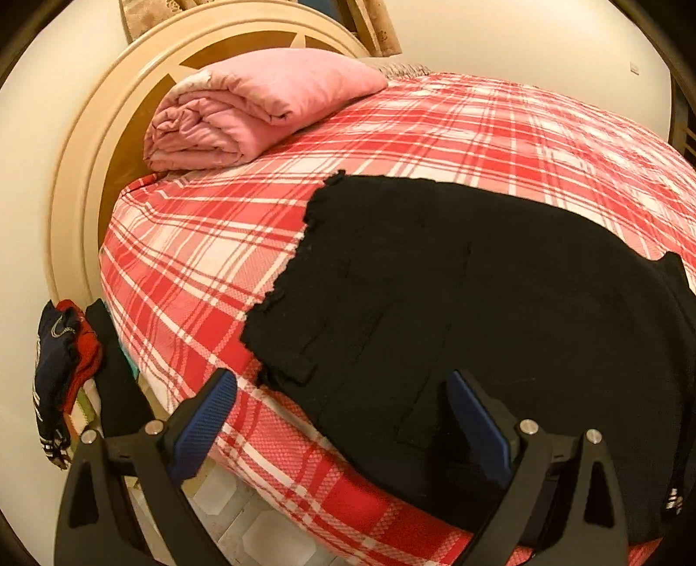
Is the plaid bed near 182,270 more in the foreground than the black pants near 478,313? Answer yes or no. No
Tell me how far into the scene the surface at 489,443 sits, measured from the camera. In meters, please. 0.068 m
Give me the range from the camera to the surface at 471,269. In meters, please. 0.135 m
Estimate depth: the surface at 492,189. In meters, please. 0.222 m
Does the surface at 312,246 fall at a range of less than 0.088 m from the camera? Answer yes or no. No
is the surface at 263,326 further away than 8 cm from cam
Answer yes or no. Yes
